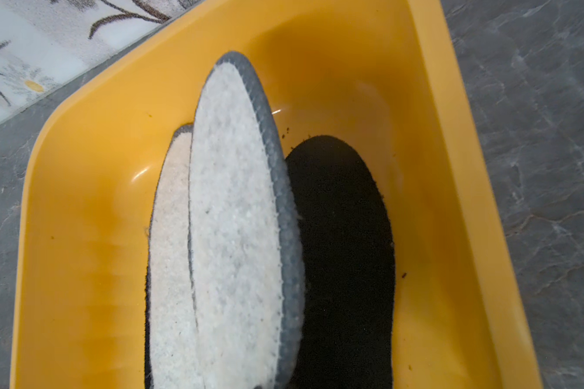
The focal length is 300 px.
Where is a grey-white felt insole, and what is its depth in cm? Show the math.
Location: (248, 275)
Edge pixels: (231, 53), (255, 385)
Apparent size = √((255 − 231)² + (385 − 53)²) = 333 px
Physical size ≈ 11.0 cm
Distance = focal length × physical size ÷ apparent size = 300 × 11.0 ÷ 333 = 9.9 cm
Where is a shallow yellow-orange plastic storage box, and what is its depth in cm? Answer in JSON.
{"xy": [347, 48], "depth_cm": 14.4}
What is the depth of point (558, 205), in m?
0.12
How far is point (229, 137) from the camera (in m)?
0.11
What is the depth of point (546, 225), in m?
0.12
